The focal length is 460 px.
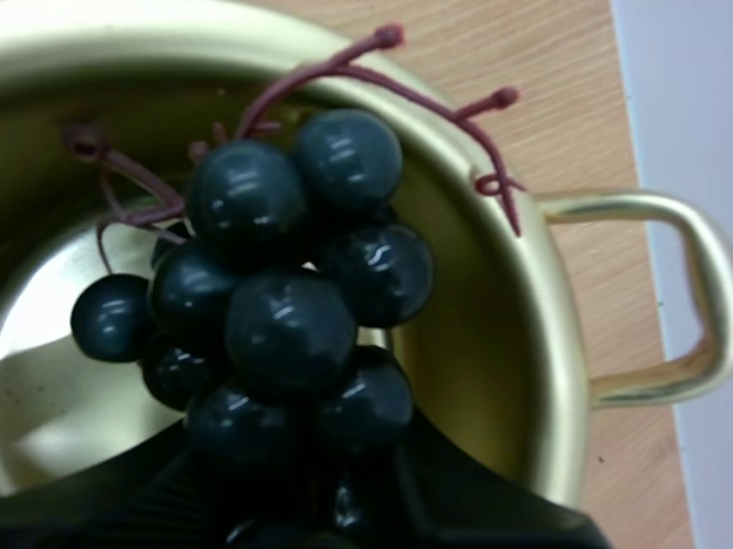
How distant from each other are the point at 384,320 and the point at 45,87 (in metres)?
0.064

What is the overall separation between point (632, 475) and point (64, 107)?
0.269 meters

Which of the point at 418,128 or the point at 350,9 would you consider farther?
the point at 350,9

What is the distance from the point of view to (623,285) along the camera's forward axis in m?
0.212

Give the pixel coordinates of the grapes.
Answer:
(283, 307)

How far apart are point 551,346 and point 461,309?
2.9cm

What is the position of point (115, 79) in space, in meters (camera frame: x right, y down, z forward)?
(-0.040, -0.031, 0.073)

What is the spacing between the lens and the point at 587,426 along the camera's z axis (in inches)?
4.13

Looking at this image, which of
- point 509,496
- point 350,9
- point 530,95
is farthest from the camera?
point 530,95

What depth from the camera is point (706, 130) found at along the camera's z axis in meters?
0.224

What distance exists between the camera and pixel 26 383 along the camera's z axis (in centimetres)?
12.7

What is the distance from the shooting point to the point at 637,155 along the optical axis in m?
0.208

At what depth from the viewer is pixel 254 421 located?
2.99 inches

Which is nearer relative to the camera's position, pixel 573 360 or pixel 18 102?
pixel 18 102

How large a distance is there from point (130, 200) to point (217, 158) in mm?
73

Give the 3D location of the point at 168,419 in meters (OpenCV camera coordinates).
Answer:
(-0.062, 0.045, 0.141)

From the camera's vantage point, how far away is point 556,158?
19.2 cm

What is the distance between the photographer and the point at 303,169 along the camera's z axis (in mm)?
74
